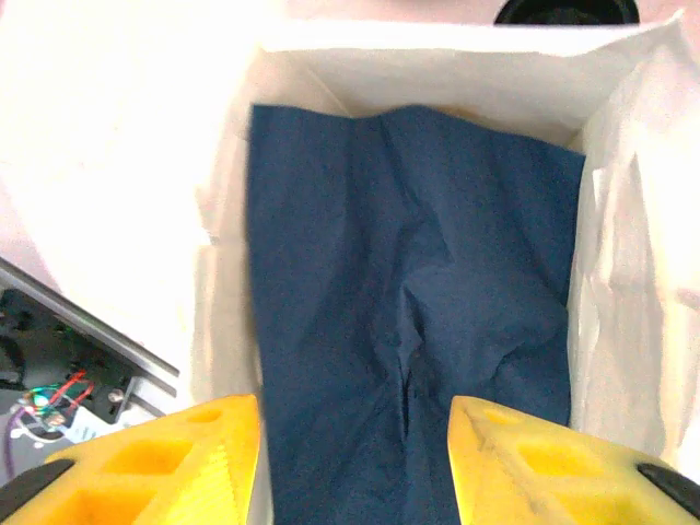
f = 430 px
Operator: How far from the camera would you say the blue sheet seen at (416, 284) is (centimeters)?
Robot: 18.3 cm
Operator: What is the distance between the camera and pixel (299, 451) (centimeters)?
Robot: 17.2 cm
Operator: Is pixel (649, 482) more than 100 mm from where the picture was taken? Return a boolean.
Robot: false
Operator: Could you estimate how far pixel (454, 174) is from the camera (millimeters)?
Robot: 186 mm
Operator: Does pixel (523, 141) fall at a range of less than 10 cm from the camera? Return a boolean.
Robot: false
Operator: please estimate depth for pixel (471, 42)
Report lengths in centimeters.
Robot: 11.5 cm
